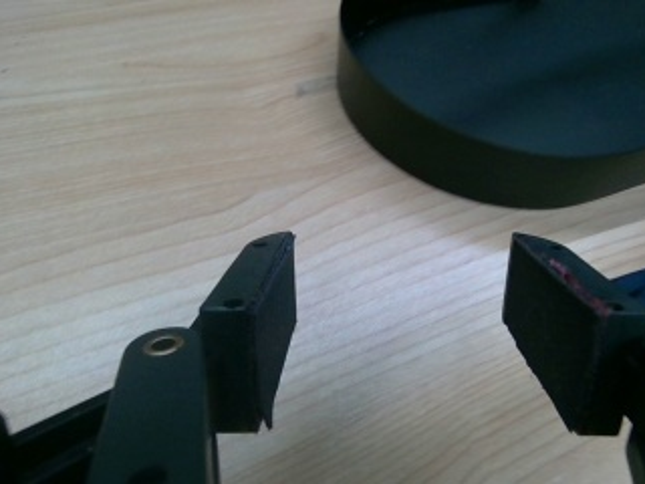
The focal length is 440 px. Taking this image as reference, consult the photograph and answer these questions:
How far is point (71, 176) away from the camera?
170mm

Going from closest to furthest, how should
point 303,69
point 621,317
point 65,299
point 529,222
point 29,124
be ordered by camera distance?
point 621,317
point 65,299
point 529,222
point 29,124
point 303,69

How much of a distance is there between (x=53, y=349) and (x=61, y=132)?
9.4cm

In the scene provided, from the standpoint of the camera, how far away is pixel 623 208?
169 mm

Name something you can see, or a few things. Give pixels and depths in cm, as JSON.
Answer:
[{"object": "black oval tray", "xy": [557, 91], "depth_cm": 20.6}]

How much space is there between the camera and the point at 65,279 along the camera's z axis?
0.479ft

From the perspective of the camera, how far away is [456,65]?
0.215 metres

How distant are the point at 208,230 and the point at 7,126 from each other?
9.8cm

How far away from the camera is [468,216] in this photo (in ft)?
0.539

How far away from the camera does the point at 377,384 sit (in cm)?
12.9

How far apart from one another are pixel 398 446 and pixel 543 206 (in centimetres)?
10.7

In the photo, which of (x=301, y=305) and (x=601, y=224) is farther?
(x=601, y=224)

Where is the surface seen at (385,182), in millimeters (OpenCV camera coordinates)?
(26, -24, 173)

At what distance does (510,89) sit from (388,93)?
0.282 ft

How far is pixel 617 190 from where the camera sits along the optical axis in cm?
16.9

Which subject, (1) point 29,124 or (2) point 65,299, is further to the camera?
(1) point 29,124

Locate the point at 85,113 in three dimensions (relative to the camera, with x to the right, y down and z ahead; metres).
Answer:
(-0.097, -0.053, 0.189)

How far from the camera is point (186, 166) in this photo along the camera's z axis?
0.174 m
